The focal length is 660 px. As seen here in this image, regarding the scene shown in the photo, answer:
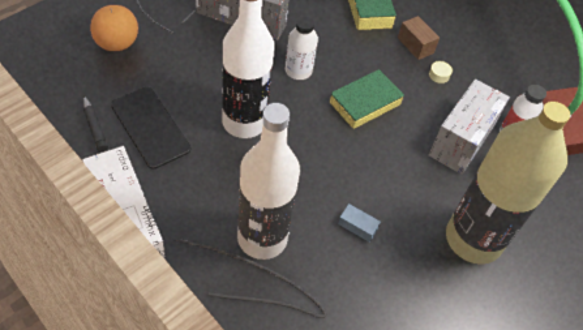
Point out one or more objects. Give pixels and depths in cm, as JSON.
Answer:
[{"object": "sponge", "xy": [371, 3], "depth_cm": 126.5}, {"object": "block", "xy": [359, 222], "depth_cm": 101.3}, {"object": "bottle", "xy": [301, 50], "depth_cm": 112.6}]

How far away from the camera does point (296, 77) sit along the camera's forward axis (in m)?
1.186

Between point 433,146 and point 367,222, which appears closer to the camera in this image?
point 367,222

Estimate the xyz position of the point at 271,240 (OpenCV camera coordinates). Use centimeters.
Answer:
(-2.8, 10.5, 94.3)

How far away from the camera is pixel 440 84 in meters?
1.213

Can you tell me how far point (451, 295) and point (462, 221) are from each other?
4.28 inches

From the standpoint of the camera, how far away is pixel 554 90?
1177 millimetres

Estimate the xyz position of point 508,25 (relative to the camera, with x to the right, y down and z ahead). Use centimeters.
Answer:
(42.6, -27.6, 131.5)

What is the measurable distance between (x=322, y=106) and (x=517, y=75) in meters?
0.376

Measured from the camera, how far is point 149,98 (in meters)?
1.126

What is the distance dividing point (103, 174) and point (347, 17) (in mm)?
598

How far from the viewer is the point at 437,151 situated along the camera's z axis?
1.101m

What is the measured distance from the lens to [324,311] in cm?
94.9

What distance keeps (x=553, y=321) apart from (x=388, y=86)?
44.9 centimetres

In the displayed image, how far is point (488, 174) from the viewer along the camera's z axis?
876 millimetres

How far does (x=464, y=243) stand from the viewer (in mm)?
992
